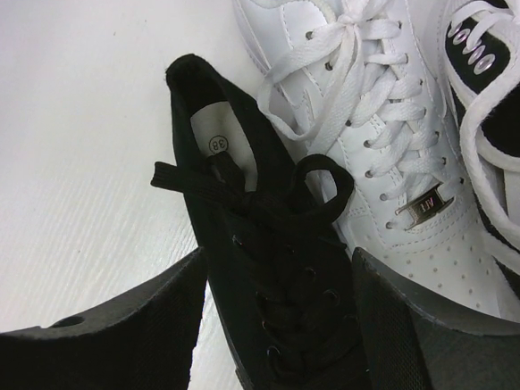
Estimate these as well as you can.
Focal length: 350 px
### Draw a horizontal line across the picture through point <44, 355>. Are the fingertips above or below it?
above

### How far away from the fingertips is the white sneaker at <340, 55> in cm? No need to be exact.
9 centimetres

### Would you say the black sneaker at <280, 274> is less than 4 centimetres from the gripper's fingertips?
yep

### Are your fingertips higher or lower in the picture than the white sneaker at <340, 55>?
lower

